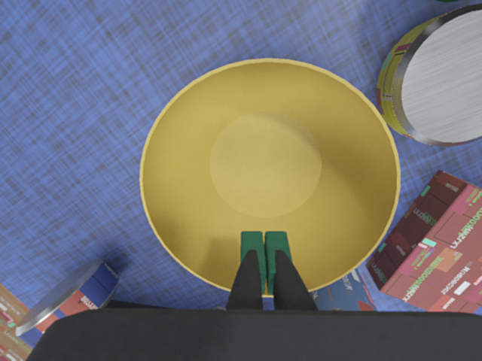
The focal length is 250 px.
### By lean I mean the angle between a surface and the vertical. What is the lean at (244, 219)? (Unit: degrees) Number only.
45

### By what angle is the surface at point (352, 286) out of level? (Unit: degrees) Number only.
90

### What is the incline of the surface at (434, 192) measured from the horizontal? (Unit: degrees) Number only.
90

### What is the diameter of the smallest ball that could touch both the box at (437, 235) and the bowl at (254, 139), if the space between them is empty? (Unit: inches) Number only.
2

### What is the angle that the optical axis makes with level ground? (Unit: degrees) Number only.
68

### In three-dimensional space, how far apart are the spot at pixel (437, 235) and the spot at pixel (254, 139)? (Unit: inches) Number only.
6

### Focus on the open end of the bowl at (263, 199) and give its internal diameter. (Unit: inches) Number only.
6

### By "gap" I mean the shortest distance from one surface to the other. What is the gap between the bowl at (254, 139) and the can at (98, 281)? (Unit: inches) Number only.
4

